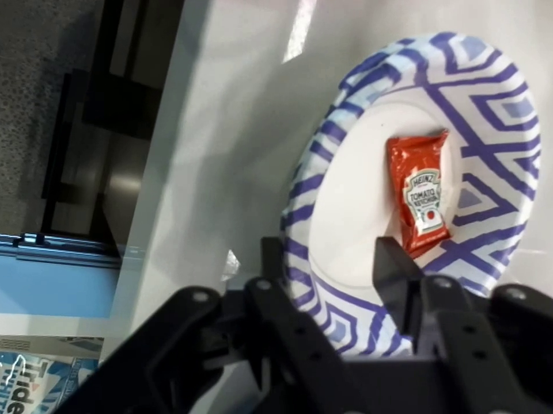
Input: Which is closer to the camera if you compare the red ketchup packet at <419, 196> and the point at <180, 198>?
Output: point at <180, 198>
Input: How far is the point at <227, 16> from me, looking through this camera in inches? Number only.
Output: 6.6
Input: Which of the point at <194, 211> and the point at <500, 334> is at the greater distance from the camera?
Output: point at <194, 211>
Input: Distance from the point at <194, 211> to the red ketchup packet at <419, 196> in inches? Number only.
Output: 4.4
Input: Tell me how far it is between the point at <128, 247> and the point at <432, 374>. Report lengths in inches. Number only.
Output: 6.0
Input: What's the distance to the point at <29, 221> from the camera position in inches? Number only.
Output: 36.0
